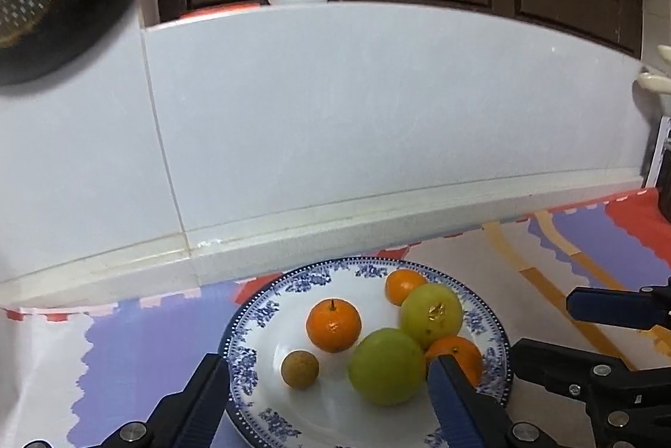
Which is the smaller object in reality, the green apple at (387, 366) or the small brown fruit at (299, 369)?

the small brown fruit

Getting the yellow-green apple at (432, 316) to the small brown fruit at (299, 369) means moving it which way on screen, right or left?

left

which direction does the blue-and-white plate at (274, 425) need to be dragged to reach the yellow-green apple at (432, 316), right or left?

right

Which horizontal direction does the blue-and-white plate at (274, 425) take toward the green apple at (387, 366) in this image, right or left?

right

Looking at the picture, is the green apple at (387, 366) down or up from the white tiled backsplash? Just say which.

down

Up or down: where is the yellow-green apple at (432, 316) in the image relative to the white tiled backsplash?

down

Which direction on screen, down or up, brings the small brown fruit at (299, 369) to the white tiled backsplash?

up

